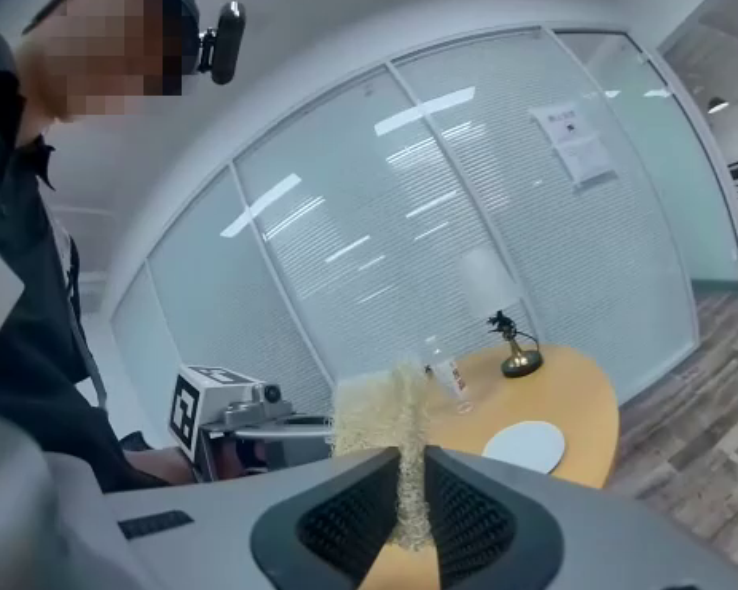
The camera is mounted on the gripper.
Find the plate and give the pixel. (525,445)
